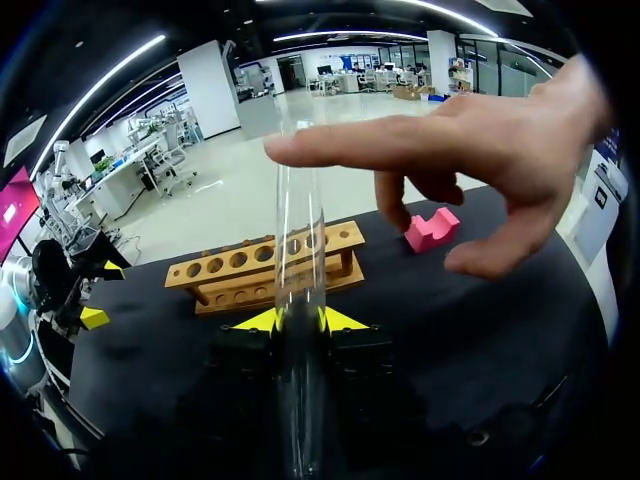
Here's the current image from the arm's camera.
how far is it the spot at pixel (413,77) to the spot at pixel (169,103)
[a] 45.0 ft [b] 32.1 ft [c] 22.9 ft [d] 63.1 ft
c

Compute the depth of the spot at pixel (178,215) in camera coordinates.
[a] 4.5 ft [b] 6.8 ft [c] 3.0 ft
b

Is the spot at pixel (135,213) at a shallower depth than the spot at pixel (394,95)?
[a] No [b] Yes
b

